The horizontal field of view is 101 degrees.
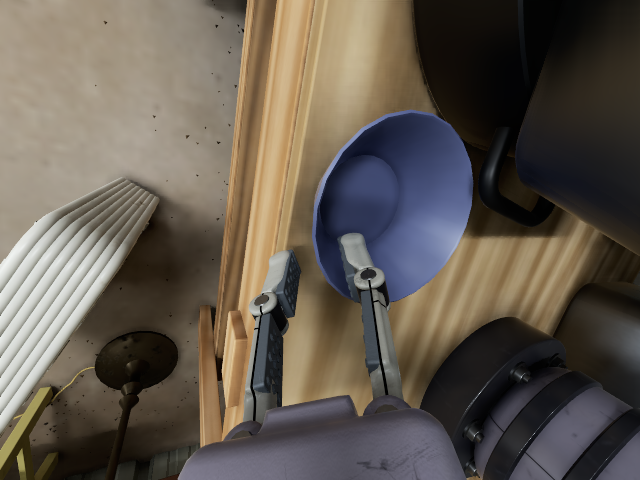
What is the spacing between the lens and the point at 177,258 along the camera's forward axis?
3.187ft

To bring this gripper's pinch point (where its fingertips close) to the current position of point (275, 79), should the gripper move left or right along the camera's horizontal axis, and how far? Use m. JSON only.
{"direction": "left", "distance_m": 0.035}

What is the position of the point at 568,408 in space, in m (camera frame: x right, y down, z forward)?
(0.225, 0.153, 0.240)

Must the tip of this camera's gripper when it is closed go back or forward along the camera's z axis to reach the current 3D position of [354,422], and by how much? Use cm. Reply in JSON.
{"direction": "back", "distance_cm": 7.7}

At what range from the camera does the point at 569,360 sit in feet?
1.270

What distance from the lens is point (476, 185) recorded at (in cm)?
23.0

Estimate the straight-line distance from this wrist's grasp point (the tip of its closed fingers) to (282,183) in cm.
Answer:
7.8

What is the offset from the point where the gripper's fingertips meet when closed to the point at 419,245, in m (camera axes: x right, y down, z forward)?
(0.070, -0.012, 0.057)

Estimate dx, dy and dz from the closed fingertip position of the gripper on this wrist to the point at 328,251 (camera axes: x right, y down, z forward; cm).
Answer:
(0.6, -0.8, 3.3)

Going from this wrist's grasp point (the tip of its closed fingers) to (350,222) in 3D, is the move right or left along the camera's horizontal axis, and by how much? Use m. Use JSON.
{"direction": "right", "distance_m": 0.022}

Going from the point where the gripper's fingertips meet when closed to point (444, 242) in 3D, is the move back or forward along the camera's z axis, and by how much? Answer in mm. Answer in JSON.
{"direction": "forward", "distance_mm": 49}

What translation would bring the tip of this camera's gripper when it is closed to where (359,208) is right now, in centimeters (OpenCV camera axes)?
(2.8, -3.7, 5.6)

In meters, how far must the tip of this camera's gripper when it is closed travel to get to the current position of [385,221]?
0.090

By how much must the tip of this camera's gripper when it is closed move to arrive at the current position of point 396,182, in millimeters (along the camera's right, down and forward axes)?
(56, -57, 62)

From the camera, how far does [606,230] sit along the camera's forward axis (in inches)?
3.62

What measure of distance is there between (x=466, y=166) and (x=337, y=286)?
0.104 meters

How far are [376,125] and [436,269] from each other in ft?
0.338

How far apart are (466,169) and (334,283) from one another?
10.4cm

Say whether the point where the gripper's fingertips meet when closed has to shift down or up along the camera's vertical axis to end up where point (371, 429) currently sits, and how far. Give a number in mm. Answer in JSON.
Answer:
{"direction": "down", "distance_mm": 19}

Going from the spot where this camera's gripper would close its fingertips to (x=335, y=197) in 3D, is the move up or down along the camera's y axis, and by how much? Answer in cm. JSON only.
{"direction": "up", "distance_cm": 4.3}
